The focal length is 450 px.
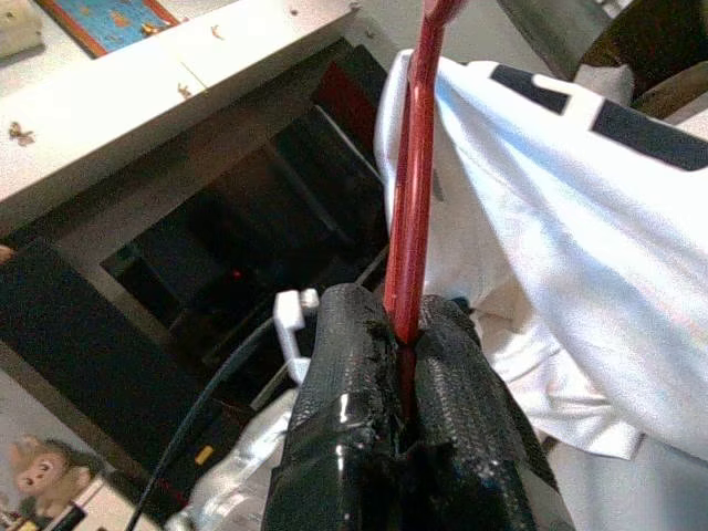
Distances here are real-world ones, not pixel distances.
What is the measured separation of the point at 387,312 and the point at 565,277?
14.9 cm

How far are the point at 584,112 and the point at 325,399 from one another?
17.3cm

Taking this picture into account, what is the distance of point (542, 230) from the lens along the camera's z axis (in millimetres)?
200

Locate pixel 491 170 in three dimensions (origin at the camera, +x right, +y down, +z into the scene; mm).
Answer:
(63, -44, 205)

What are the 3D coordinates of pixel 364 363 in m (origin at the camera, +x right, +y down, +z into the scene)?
(0.001, 0.014, 0.066)

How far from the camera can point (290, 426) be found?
6.3cm

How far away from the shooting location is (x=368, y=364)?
6.6 cm

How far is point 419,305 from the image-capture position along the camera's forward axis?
80mm

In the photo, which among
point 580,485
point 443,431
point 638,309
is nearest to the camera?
point 443,431

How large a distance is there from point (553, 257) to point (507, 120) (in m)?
0.064

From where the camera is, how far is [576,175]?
0.178 m

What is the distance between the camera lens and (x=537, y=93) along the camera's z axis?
0.635ft

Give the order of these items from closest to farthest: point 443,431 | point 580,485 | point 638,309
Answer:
point 443,431 → point 638,309 → point 580,485

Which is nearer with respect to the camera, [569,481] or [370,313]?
[370,313]

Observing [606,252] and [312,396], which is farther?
[606,252]

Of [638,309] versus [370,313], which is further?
[638,309]

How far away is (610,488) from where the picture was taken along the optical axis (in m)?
0.261

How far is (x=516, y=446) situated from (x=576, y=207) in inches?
6.01

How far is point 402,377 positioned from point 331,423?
1.9cm

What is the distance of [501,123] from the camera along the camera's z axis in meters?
0.189

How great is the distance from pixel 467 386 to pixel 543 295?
0.539 ft

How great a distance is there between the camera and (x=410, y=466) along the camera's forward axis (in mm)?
61

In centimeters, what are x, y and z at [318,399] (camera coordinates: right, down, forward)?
(-0.5, 1.9, 6.2)
